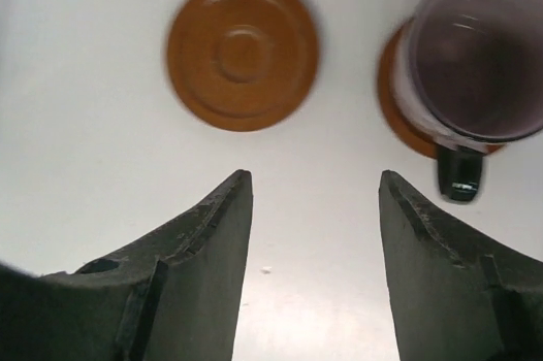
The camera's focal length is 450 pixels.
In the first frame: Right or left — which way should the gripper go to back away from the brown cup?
left
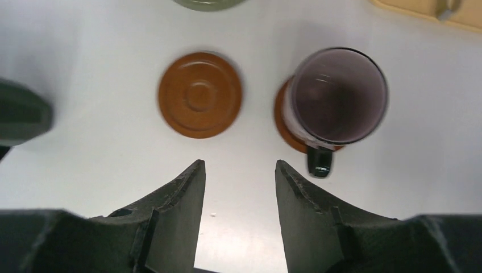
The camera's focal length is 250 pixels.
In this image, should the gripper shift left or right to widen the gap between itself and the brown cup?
left
